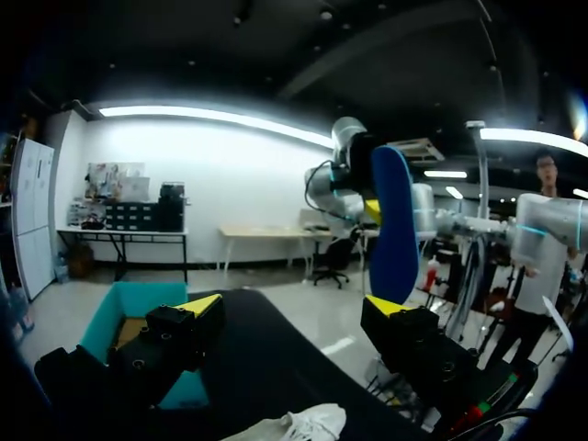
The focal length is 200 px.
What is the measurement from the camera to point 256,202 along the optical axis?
10.511 ft

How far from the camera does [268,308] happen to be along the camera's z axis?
0.788 metres

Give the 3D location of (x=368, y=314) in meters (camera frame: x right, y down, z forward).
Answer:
(0.041, 0.049, 0.093)

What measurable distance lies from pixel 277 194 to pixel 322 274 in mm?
1558

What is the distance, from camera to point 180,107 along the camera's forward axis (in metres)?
2.026

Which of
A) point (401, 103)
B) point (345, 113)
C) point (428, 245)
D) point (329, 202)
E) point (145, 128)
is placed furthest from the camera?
point (428, 245)

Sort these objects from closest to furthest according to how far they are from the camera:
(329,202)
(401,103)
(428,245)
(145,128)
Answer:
(329,202) < (145,128) < (401,103) < (428,245)

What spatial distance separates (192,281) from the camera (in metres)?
2.488

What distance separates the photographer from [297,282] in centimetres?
298.4

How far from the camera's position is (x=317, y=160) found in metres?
3.653

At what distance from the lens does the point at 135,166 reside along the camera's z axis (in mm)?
2083

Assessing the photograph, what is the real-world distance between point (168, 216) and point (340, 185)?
2.593 metres

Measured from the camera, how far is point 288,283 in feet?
9.517

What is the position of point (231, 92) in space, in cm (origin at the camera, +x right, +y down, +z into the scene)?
(-100.0, -211.0, 242.8)

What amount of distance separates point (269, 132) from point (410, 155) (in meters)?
3.008

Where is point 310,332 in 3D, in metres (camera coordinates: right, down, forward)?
(0.168, 1.066, 1.730)

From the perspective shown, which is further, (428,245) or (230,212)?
(428,245)

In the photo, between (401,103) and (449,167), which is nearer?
(401,103)

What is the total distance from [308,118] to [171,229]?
9.617ft

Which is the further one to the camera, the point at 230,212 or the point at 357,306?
the point at 230,212

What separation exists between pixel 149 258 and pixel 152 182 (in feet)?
3.970

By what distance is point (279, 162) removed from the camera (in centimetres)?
327.7

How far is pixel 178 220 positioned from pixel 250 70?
8.210 ft
